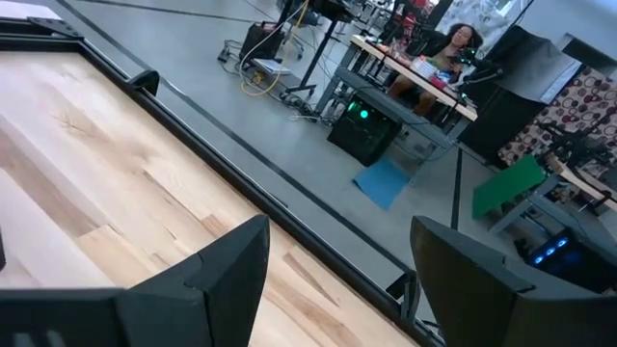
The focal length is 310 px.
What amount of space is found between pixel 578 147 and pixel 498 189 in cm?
75.1

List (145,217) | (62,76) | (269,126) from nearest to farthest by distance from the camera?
1. (145,217)
2. (62,76)
3. (269,126)

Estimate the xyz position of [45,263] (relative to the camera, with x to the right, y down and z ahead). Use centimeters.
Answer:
(-27.0, 9.0, 31.3)

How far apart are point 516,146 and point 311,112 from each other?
2498 mm

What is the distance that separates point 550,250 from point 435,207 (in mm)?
1021

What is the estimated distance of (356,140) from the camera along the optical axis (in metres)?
2.993

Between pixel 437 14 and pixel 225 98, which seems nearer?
pixel 225 98

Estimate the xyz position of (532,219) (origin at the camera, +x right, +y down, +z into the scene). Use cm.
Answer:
(236.8, 47.1, 329.1)

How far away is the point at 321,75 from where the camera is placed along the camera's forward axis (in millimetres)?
3572

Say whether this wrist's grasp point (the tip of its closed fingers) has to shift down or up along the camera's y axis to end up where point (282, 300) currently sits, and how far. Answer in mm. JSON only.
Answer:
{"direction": "down", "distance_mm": 145}

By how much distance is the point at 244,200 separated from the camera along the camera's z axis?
517 millimetres

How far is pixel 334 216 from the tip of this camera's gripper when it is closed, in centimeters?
194.7

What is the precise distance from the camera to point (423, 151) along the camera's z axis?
3.420m

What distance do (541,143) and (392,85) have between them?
203.2 centimetres

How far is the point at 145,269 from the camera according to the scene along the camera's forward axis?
35.5cm

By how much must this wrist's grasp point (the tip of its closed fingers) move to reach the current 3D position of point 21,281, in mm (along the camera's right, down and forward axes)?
(-285, 83, 183)

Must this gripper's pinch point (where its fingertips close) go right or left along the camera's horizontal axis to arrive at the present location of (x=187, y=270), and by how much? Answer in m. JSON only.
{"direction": "left", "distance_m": 0.037}

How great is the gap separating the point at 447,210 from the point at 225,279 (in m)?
3.067

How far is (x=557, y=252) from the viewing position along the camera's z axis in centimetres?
260.6

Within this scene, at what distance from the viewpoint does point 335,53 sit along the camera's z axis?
3.532 meters

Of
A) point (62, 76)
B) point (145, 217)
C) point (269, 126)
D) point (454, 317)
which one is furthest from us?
point (269, 126)

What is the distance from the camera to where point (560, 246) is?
2593 millimetres

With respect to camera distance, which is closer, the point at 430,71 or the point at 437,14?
the point at 430,71

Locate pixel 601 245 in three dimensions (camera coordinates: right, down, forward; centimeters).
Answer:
(231.9, 56.0, 246.2)

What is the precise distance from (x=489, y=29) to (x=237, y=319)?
382.4 cm

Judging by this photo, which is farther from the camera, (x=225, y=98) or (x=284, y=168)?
(x=225, y=98)

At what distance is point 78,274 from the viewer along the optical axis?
12.58 inches
